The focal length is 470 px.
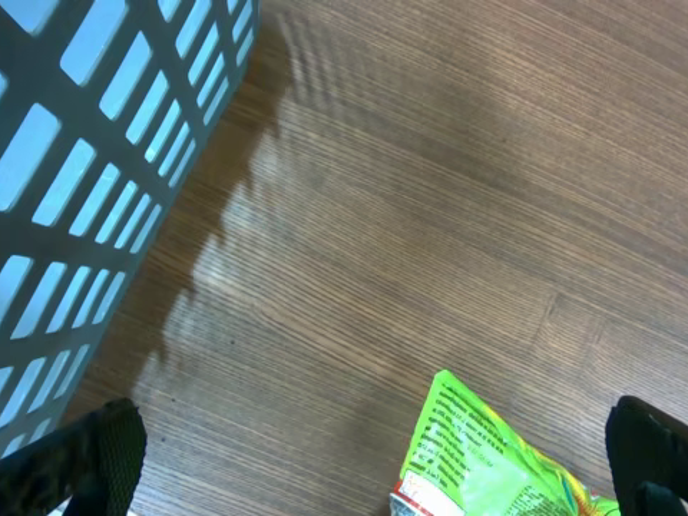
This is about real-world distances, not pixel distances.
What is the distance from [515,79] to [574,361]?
0.190 metres

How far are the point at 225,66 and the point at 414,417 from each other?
0.218 metres

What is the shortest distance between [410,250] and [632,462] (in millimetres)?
210

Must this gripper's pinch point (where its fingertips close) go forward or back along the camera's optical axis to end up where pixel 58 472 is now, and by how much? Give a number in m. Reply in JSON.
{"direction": "back", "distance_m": 0.021}

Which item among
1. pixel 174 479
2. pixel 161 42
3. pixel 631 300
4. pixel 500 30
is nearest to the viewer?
pixel 161 42

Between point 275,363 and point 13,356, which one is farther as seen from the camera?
point 275,363

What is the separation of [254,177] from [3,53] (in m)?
0.193

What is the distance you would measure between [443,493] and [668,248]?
0.217 meters

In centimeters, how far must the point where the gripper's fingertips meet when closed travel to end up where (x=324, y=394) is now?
18.6

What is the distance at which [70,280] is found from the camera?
0.175 meters

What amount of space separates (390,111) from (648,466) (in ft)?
0.853

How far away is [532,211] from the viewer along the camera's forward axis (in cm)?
29.4

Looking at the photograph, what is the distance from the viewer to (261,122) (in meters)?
0.296

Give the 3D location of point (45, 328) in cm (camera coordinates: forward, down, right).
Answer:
(17.3, 2.5, -10.6)

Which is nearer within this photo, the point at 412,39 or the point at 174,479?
the point at 174,479

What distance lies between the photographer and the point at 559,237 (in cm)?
29.2

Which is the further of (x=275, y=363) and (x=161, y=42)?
(x=275, y=363)

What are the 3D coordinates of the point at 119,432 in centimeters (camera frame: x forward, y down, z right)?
(9.0, 3.3, -4.2)

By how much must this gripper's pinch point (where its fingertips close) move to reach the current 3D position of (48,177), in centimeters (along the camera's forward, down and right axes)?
(3.7, -5.6, -8.6)

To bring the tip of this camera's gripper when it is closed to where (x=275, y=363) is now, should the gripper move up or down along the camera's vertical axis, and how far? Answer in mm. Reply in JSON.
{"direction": "down", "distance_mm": 27}

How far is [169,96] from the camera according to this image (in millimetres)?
185

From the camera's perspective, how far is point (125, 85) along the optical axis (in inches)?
5.87

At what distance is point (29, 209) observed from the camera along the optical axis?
0.131 m

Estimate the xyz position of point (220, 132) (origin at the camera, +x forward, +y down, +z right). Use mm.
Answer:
(294, -78, -76)

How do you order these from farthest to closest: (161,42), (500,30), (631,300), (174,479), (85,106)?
1. (500,30)
2. (631,300)
3. (174,479)
4. (161,42)
5. (85,106)

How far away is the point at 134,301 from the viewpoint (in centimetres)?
27.7

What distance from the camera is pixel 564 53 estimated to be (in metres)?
0.310
